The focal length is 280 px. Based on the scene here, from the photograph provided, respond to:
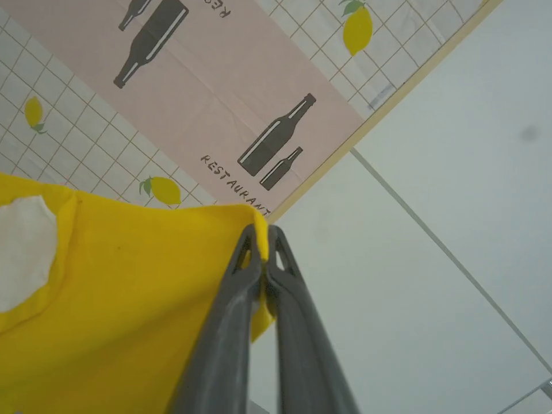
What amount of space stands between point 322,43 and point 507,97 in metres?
0.508

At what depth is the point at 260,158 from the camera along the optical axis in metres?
0.532

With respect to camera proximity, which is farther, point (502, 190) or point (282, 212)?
point (502, 190)

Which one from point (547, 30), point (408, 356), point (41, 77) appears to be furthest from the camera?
point (408, 356)

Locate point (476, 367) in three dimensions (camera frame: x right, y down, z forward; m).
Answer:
(0.640, 0.514, 0.931)

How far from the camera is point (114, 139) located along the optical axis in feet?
1.655

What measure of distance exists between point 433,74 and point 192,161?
57.6cm

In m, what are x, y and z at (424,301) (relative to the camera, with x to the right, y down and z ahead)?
(0.426, 0.273, 0.844)

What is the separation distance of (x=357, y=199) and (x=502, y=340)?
0.677 metres

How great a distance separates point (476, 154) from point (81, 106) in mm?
882

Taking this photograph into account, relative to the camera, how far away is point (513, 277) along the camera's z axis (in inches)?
32.99

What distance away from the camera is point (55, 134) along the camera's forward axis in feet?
1.626

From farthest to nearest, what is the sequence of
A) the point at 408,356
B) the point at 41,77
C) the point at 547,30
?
the point at 408,356 > the point at 547,30 > the point at 41,77

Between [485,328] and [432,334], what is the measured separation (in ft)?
0.534

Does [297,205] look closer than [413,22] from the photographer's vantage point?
No

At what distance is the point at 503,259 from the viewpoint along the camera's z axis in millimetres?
818

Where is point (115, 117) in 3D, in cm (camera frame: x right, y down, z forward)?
(-29.4, -16.4, 49.4)

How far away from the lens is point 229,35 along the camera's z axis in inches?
18.43

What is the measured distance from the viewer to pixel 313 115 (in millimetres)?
515

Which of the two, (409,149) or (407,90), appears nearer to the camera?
(407,90)

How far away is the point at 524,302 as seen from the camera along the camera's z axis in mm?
866

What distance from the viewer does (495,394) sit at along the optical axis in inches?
38.46

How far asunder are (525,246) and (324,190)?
588 millimetres
